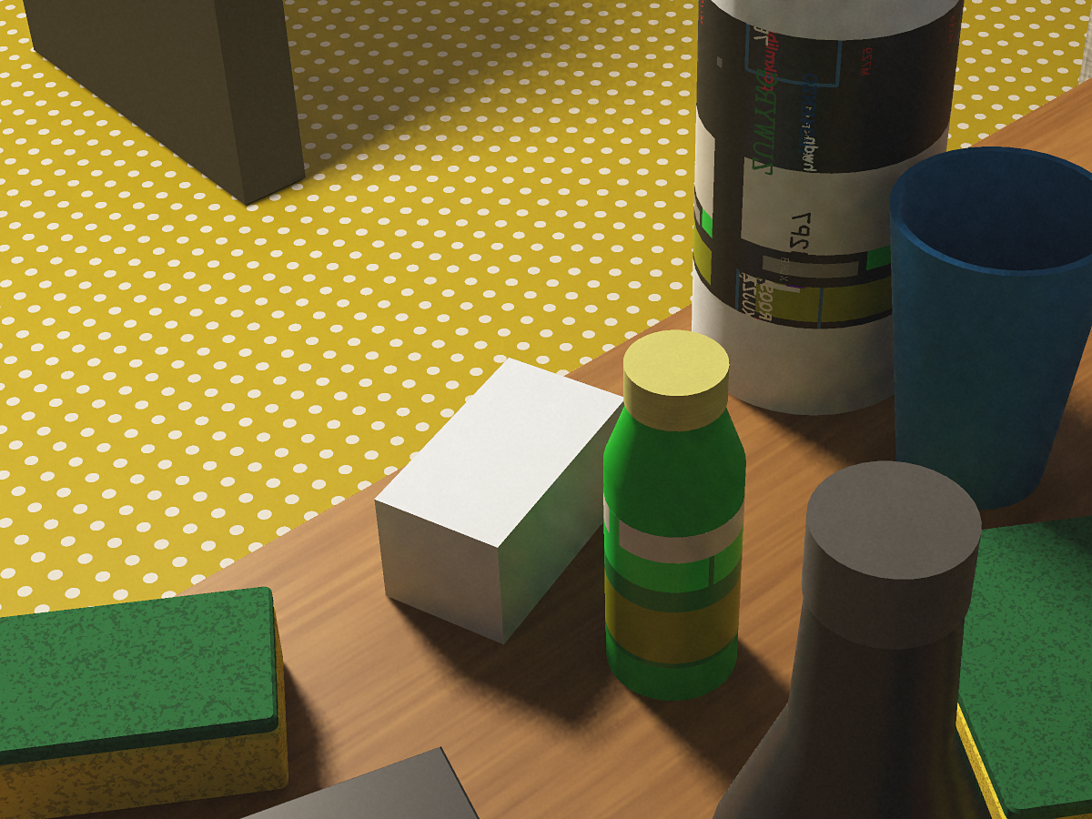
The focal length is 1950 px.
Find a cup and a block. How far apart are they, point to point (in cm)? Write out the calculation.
Cup: at (988, 324), depth ≈ 61.3 cm
Block: at (498, 500), depth ≈ 62.2 cm
Offset in the image plane ≈ 16.4 cm
Depth offset = 62.2 − 61.3 = 0.9 cm
Distance = √(offset in the image plane² + depth offset²) = √(16.4² + 0.9²) = 16.4 cm
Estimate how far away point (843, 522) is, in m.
0.34
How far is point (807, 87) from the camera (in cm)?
63.0
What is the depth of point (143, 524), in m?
1.64
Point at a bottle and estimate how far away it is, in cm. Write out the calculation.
Position in the image: (673, 520)
Edge pixels: (603, 515), (743, 515)
Apparent span = 743 − 603 = 140 px
True span ≈ 4.1 cm
Depth = focal length × true span / apparent span = 1950 × 4.1 / 140 = 57.1 cm
